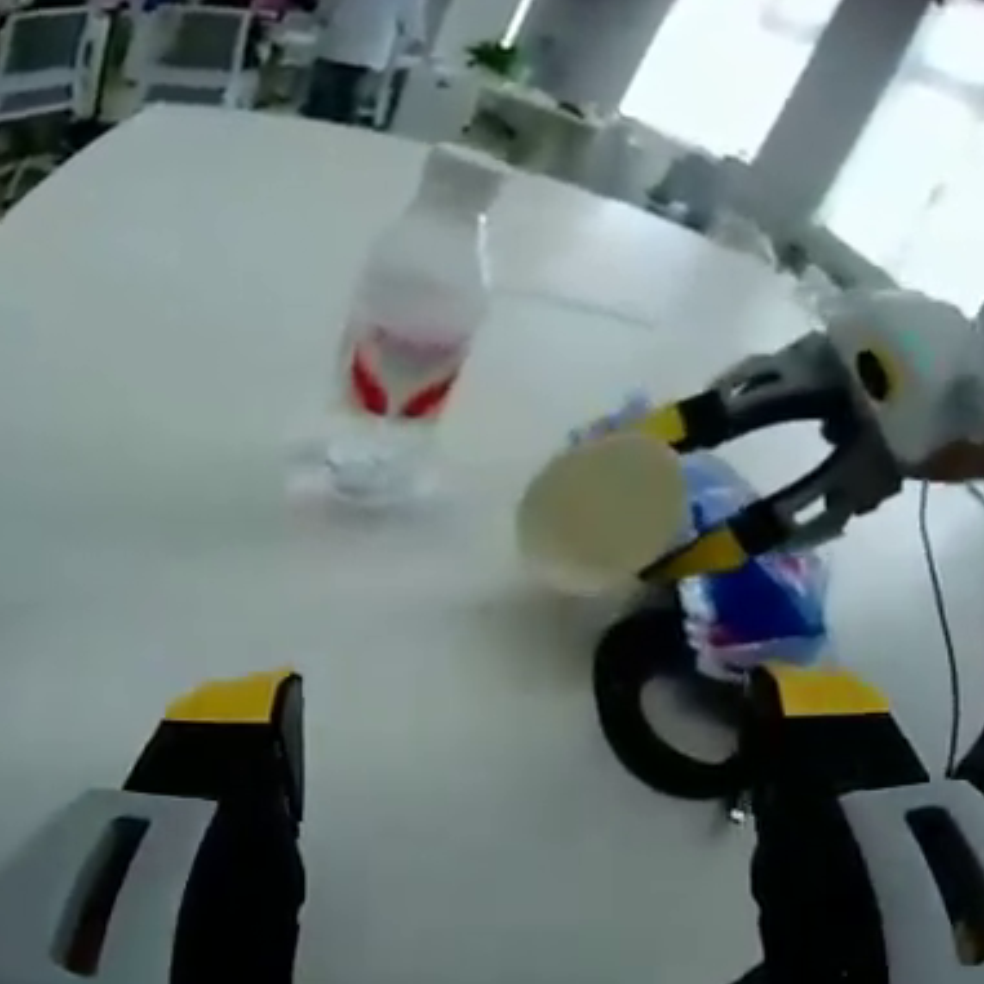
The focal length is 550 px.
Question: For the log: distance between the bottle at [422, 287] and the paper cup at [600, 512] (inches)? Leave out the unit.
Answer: 4.4

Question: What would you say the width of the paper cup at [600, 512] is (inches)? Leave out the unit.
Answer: 3.0

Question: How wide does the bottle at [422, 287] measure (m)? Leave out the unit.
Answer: 0.049

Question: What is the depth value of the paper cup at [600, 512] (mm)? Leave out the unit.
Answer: 218

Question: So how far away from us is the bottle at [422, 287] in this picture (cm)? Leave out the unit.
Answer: 20.0

